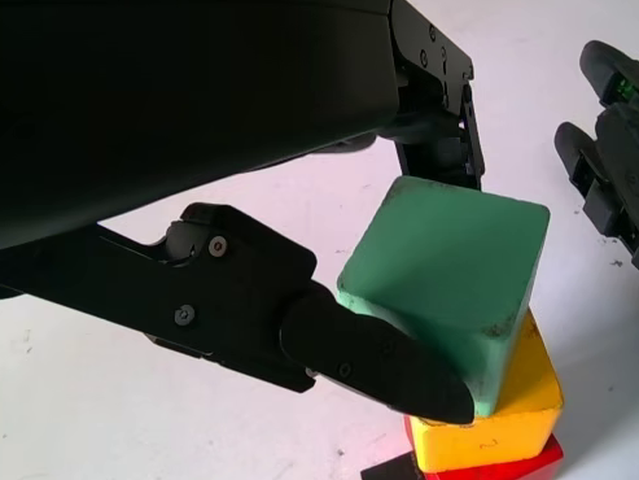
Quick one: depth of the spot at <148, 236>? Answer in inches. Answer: Estimated at 13.9 in.
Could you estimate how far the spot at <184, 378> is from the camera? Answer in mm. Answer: 286 mm from the camera.
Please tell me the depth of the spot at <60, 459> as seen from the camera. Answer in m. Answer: About 0.277 m.
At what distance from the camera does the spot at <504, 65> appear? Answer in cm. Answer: It's 37.4 cm away.
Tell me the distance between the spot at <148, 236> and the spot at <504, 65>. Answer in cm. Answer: Close to 28.8 cm.
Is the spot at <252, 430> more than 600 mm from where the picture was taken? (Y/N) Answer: N
